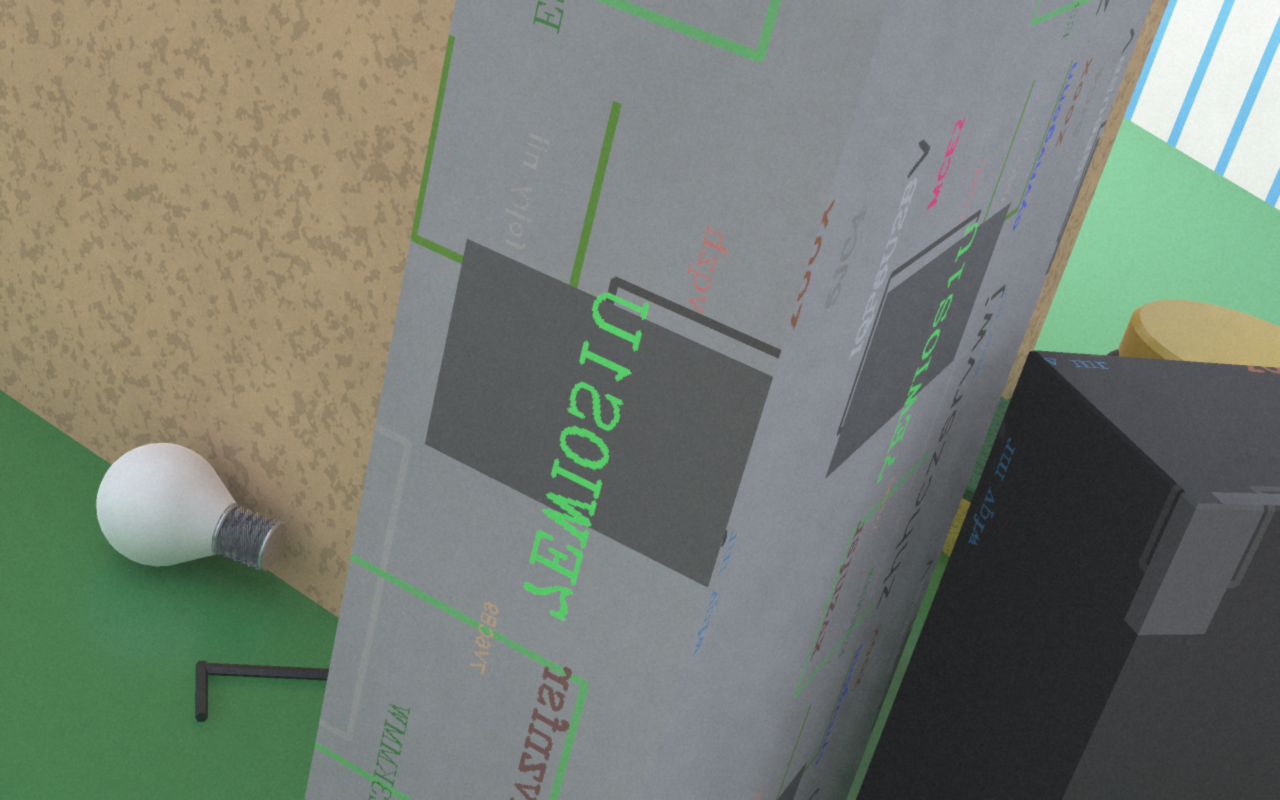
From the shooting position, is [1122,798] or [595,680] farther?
[1122,798]

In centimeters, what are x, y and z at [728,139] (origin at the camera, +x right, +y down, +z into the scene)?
(1.2, -3.4, 21.6)

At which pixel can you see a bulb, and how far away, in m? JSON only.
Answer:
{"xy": [180, 511], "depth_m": 0.500}

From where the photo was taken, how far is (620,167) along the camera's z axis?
225 mm

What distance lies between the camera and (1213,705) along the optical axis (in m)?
0.355

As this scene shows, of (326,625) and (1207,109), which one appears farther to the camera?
(1207,109)

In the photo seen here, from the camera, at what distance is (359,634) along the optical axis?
10.87 inches

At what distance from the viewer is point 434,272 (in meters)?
0.246

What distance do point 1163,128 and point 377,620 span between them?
1.183 m

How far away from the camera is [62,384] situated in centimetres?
56.8

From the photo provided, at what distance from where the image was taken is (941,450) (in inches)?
14.56

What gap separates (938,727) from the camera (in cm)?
40.0

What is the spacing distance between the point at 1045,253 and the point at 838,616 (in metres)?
0.104

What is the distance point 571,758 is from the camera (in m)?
0.262

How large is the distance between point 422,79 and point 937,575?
0.979 ft

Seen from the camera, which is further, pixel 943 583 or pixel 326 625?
pixel 326 625

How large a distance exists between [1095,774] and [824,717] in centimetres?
6.2

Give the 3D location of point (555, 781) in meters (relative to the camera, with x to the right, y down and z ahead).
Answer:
(-0.014, 0.062, 0.266)
